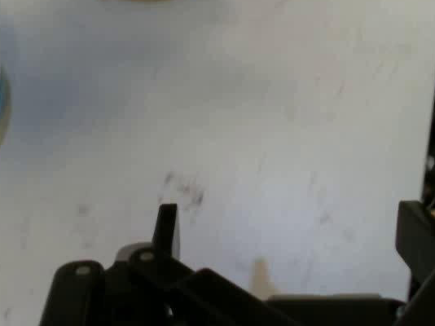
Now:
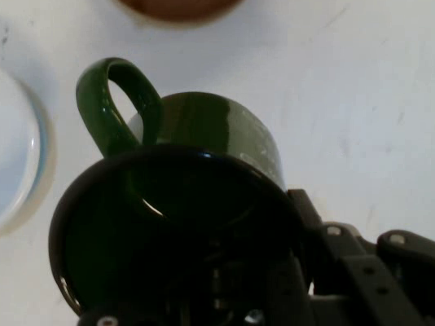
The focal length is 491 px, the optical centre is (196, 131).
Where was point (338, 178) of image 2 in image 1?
[285, 137]
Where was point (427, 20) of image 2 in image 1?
[361, 5]
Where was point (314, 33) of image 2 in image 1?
[264, 10]
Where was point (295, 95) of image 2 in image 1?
[246, 63]
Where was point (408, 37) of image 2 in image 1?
[345, 18]
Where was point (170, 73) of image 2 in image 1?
[131, 40]
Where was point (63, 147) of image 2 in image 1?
[19, 104]
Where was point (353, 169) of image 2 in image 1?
[299, 130]
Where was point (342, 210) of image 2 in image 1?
[288, 167]
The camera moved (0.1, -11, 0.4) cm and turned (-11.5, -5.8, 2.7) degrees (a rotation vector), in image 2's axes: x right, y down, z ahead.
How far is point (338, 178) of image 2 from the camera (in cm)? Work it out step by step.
Match in image 1: (285, 137)
Lens distortion: small
Corrected for the turn = (285, 137) rotated by (11.5, 5.8, -2.7) degrees = (338, 31)
Disparity in y = 31 − 178 = -147 px
Pixels from centre = 31 − 131 = -100 px
Depth = (focal length × move down − pixels from centre × move ahead) ÷ disparity = (491 × (-11) − (-100) × 0.4) ÷ (-147) = (-5401 − (-40)) ÷ (-147) = -5361 ÷ (-147) = 36.5 cm
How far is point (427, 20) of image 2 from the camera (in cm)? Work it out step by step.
Match in image 1: (361, 5)
Lens distortion: small
Corrected for the turn = (361, 5) rotated by (11.5, 5.8, -2.7) degrees = (425, -126)
Disparity in y = -126 − 20 = -146 px
Pixels from centre = -126 − 131 = -257 px
Depth = (focal length × move down − pixels from centre × move ahead) ÷ disparity = (491 × (-11) − (-257) × 0.4) ÷ (-146) = (-5401 − (-102.8)) ÷ (-146) = -5298.2 ÷ (-146) = 36.3 cm
